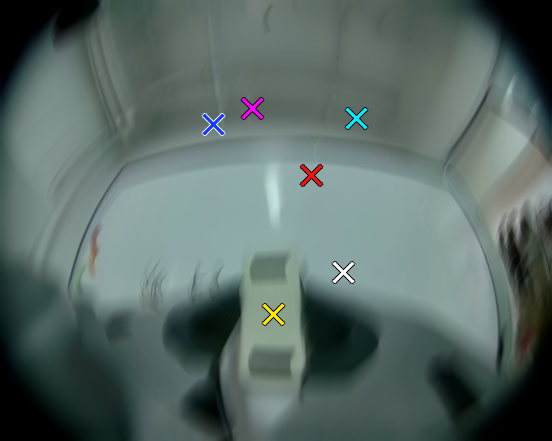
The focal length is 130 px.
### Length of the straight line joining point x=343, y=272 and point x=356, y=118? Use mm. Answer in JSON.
{"result_mm": 2327}

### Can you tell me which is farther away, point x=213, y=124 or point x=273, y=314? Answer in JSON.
{"result": "point x=213, y=124"}

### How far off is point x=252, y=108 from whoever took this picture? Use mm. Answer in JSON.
{"result_mm": 1424}

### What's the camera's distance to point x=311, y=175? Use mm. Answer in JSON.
{"result_mm": 219}

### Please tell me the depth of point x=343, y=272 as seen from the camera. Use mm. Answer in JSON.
{"result_mm": 133}

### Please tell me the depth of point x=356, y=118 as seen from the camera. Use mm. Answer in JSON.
{"result_mm": 1449}

